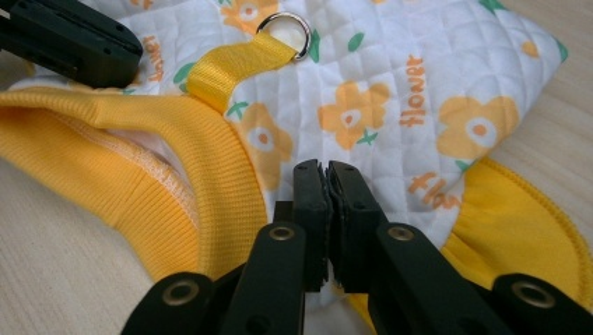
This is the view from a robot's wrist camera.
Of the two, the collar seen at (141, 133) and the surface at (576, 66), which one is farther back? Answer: surface at (576, 66)
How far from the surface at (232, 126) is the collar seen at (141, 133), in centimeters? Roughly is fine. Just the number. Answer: 3
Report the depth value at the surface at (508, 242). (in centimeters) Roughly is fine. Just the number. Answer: 11
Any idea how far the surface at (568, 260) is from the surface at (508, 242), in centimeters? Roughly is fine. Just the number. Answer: 2
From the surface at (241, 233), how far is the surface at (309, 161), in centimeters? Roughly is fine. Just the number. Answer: 3
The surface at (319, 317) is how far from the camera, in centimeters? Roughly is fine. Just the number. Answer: 10
